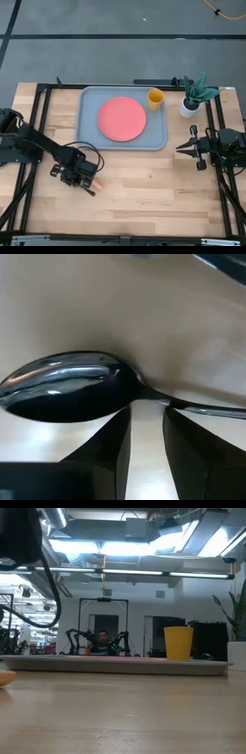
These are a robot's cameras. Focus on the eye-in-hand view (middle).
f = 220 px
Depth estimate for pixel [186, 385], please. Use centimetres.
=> Around 9.3 centimetres.
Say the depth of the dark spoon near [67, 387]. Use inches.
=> 3.6 inches, roughly.
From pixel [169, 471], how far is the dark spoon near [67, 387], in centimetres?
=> Straight line: 9.0 centimetres.
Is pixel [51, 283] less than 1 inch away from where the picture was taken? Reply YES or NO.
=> NO
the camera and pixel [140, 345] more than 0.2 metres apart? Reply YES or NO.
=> NO
